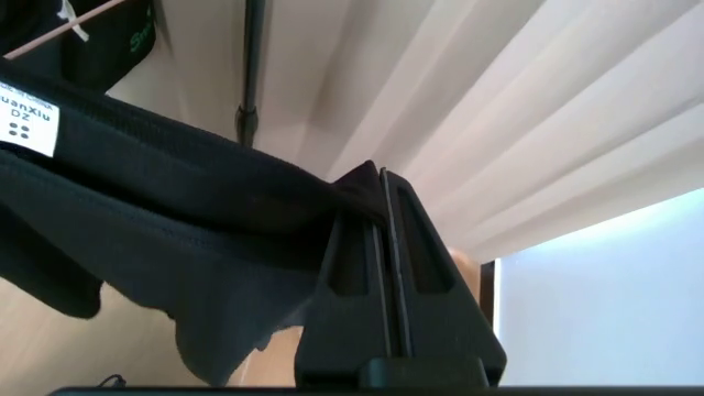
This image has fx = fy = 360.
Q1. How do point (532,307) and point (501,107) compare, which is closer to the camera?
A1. Point (501,107), it seems.

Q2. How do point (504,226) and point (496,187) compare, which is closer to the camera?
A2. Point (496,187), it seems.

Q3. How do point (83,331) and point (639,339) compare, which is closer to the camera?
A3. Point (639,339), it seems.

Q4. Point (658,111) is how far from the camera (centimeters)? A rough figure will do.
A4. 71 centimeters.

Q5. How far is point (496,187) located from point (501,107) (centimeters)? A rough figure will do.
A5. roughly 38 centimeters

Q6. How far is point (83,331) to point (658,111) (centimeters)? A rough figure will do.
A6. Somewhere around 154 centimeters.

